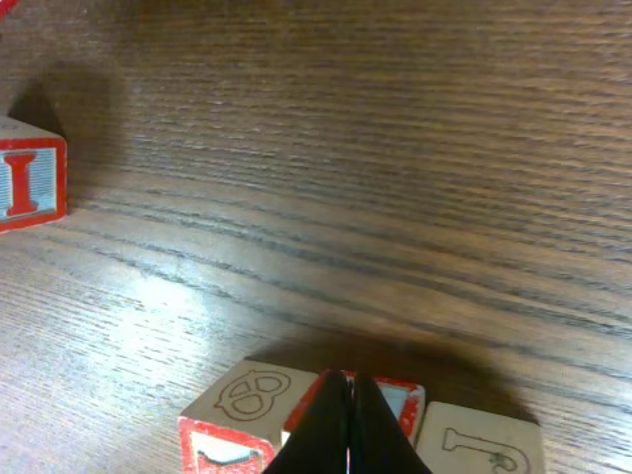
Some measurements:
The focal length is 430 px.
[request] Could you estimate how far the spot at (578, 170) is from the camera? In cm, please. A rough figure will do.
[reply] 9cm.
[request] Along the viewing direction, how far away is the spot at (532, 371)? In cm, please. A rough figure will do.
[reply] 11cm.
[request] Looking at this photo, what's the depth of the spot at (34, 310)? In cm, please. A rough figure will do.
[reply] 19cm.
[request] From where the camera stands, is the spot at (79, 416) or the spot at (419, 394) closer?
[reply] The spot at (419, 394).
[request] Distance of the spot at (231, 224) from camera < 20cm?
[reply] Yes.
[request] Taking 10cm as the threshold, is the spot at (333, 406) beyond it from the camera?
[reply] No.
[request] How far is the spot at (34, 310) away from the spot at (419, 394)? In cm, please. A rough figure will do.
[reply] 16cm.
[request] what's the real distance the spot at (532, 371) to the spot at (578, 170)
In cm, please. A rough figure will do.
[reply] 5cm.
